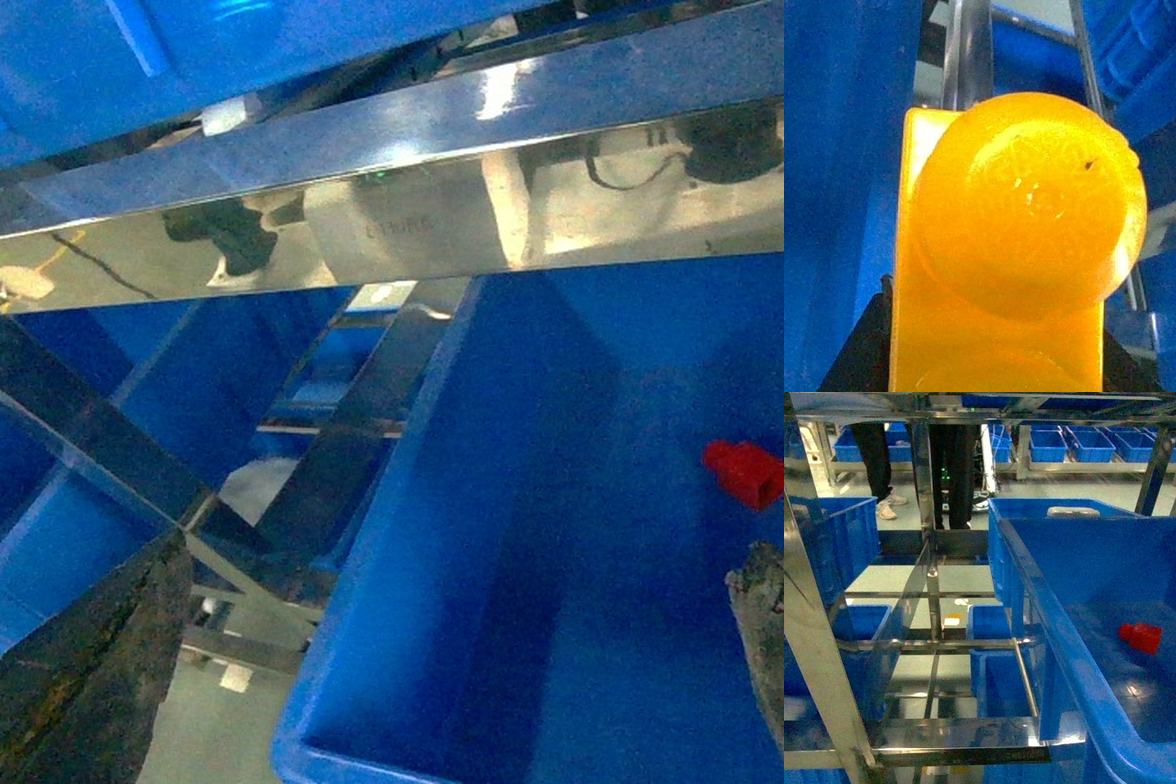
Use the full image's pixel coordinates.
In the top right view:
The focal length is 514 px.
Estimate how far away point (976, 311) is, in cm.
7.0
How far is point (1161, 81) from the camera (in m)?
0.57
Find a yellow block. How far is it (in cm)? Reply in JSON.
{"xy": [1014, 265], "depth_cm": 5.9}
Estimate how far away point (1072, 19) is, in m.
0.80
